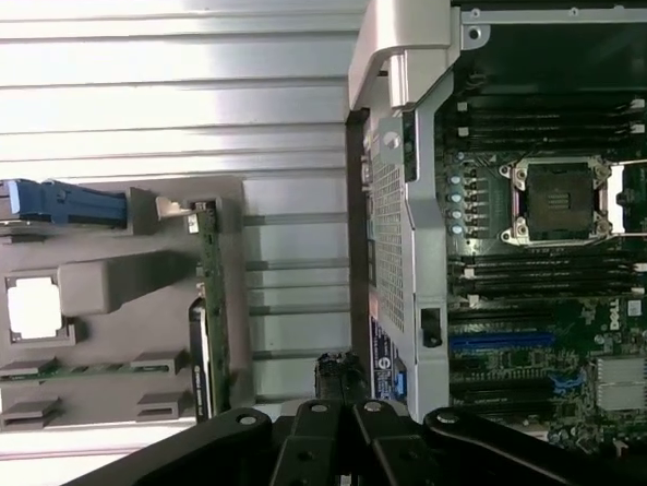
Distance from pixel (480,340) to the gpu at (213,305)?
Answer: 224 mm
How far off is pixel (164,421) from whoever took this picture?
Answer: 352 mm
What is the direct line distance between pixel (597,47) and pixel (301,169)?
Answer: 225 mm
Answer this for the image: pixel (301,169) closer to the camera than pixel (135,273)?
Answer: no
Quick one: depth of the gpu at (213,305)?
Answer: 306 mm
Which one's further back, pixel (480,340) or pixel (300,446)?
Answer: pixel (480,340)
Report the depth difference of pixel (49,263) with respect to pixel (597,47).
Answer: 108 mm
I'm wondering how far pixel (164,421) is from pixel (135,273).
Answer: 149 mm
